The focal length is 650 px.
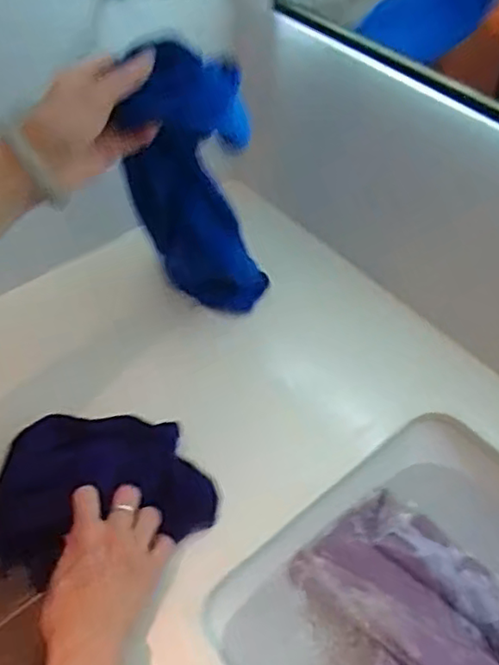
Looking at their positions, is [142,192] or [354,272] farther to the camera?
[354,272]

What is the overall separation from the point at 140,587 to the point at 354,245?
22.98 inches

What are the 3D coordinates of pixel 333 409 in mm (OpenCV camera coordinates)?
(135, 123, 1045)

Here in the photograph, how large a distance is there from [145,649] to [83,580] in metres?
0.08

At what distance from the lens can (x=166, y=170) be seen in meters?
0.62

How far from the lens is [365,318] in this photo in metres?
0.98

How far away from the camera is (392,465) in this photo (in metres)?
0.72

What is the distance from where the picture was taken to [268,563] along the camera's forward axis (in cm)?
65.2

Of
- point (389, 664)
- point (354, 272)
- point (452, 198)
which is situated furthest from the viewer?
point (354, 272)

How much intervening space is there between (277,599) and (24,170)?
45.4cm

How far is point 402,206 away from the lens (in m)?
0.90

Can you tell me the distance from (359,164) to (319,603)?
558mm

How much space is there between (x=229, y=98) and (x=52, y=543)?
429 mm

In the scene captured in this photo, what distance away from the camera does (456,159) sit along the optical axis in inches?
32.85

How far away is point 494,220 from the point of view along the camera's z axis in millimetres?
853

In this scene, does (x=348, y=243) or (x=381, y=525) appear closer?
(x=381, y=525)

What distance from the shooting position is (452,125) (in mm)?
800

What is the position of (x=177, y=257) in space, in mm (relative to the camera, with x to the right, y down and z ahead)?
(-84, -87, 755)

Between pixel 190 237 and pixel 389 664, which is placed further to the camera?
pixel 190 237

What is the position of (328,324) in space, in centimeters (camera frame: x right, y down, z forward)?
(12.4, -1.3, 100.9)

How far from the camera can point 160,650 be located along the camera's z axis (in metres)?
0.56

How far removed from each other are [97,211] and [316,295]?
374mm

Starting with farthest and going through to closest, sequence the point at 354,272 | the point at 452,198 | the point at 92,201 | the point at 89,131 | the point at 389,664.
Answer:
the point at 354,272, the point at 452,198, the point at 92,201, the point at 389,664, the point at 89,131
